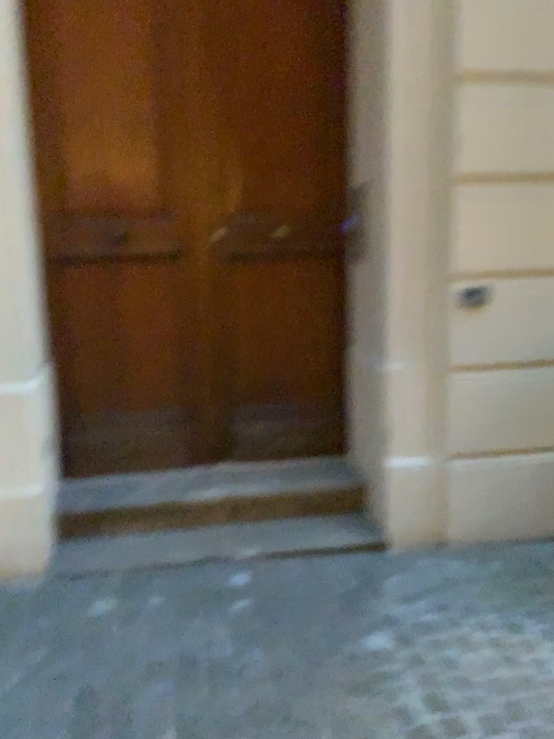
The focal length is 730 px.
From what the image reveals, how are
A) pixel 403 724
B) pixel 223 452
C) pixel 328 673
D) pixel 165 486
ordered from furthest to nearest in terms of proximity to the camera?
pixel 223 452 > pixel 165 486 > pixel 328 673 > pixel 403 724

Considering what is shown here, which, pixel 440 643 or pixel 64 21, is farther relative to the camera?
pixel 64 21

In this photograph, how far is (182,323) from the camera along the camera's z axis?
11.0ft

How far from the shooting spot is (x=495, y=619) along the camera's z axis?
8.32 feet

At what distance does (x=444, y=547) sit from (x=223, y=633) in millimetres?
1115

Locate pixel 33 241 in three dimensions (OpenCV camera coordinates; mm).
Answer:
(-911, -477, 2705)

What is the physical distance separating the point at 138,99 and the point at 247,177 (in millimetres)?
577

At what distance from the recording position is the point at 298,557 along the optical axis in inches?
117

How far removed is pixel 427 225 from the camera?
9.56ft

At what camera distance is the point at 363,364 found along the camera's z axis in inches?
129

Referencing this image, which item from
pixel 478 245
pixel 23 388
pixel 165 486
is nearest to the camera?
pixel 23 388

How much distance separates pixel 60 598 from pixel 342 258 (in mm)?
1902

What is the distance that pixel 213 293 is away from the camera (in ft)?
11.0

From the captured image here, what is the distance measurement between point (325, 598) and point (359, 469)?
0.84 metres

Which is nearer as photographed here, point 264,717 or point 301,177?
point 264,717

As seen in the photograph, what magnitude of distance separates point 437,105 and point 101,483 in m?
2.09

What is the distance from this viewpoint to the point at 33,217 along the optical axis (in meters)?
2.71

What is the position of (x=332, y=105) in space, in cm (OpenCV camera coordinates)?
(25, -121, 331)

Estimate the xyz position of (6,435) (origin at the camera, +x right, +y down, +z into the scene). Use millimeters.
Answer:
(-1014, 247, 2733)

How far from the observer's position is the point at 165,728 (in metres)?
1.99

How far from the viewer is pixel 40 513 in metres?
2.82

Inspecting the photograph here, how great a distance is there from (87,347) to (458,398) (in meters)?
1.64

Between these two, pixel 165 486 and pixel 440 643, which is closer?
pixel 440 643
